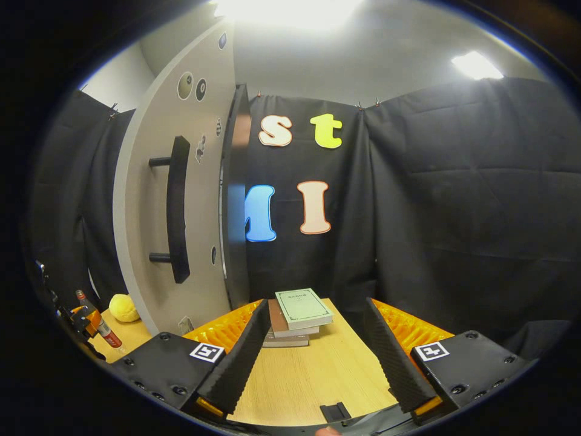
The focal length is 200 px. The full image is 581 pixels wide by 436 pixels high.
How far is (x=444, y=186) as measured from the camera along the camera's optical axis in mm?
596

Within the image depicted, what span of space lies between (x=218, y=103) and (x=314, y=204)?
78.2cm

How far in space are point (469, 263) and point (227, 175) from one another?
863 millimetres

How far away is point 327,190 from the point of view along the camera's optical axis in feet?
3.40

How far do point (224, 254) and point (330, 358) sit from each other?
45.0 cm

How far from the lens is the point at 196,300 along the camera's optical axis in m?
0.23

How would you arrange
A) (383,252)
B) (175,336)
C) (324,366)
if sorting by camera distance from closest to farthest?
1. (175,336)
2. (324,366)
3. (383,252)

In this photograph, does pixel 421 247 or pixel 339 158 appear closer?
pixel 421 247

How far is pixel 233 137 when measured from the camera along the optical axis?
16.88 inches

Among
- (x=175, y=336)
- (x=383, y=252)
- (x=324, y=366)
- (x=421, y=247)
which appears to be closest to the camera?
(x=175, y=336)

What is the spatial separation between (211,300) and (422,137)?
40.44 inches

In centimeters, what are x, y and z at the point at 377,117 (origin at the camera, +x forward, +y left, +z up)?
(94.5, -50.8, 70.8)

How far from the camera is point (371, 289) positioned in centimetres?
95.9

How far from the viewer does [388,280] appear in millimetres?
837

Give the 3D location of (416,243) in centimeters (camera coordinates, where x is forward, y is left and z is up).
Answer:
(71.6, -55.2, -12.8)

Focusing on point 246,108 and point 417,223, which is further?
point 417,223

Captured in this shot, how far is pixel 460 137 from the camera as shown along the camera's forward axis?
1.618 feet

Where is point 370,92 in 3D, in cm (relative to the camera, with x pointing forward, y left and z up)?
(109.7, -56.8, 110.7)

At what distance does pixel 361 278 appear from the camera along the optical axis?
1011 millimetres

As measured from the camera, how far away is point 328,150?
1.05 meters

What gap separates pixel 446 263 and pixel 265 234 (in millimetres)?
839

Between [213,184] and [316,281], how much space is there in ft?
2.78

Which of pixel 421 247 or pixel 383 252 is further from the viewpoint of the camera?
pixel 383 252
